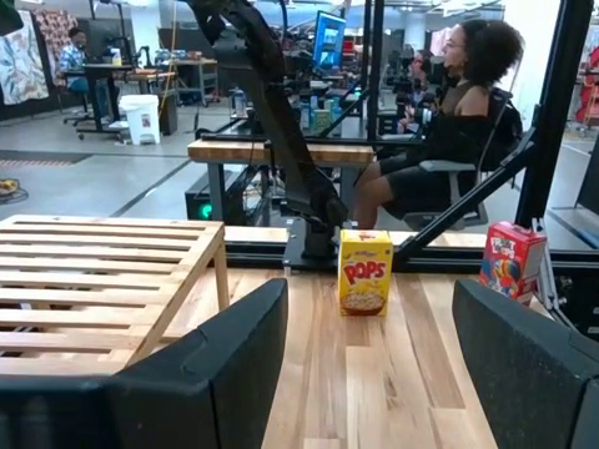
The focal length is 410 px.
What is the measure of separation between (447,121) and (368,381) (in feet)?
5.002

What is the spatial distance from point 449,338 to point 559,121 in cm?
38.7

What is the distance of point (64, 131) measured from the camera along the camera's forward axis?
5.469 meters

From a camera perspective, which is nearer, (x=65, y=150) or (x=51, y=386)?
(x=51, y=386)

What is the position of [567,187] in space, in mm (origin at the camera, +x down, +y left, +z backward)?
(-335, -2424, -3422)

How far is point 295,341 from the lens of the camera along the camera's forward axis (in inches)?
21.48

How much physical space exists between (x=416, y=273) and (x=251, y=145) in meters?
1.174

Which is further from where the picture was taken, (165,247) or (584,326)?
(584,326)

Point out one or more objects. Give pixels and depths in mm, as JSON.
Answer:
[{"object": "yellow box", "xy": [366, 272], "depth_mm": 568}, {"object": "person", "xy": [456, 112], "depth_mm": 1701}]

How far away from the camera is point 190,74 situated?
16.889 ft

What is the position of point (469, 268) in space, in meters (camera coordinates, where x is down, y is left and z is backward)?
(0.081, -0.310, -0.706)

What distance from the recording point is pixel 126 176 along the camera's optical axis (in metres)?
3.874

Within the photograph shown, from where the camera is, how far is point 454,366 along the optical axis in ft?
1.614

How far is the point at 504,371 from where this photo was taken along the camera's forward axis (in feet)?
0.249

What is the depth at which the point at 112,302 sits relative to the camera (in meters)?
0.338

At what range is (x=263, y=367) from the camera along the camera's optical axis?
8.3 cm

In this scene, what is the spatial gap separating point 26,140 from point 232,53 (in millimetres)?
5518

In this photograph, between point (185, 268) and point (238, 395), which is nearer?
point (238, 395)
